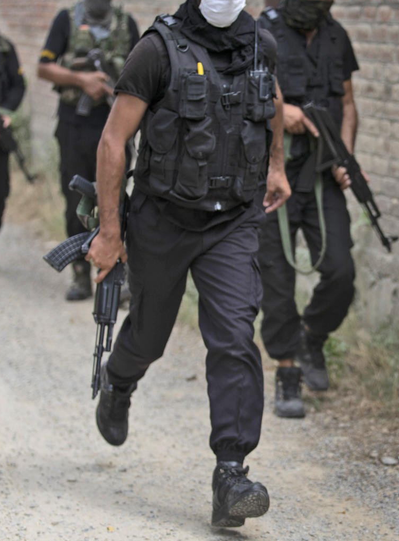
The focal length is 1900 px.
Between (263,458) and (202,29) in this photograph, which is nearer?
(202,29)

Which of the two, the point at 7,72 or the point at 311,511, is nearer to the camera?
the point at 311,511

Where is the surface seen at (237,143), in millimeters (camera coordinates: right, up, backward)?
(134, 446, -6666)

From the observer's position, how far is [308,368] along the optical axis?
954cm

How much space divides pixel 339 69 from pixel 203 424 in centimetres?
182

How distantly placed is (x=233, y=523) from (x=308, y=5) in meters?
2.89

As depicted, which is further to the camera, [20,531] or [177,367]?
[177,367]

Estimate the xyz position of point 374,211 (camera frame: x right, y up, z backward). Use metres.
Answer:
(0.90, 0.31, -9.80)

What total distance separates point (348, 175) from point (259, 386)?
8.55ft

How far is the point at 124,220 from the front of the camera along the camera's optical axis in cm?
707

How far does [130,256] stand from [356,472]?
1.58 metres

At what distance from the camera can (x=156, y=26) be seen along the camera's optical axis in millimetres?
6563

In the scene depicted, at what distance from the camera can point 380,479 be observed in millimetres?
7827

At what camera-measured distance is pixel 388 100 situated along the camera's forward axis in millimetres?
10345

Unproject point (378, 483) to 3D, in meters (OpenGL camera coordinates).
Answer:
(0.73, -0.87, -7.76)

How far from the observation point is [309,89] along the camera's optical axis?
887 centimetres

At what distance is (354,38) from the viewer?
10.8 m

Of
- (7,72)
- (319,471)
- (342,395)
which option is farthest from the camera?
(7,72)

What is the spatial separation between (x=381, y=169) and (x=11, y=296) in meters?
3.93

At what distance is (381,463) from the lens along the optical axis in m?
8.15

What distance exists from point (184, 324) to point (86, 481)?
15.2ft

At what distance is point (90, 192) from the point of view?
7.17m

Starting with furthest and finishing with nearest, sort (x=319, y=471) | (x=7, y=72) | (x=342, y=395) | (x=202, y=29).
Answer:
(x=7, y=72) > (x=342, y=395) > (x=319, y=471) > (x=202, y=29)
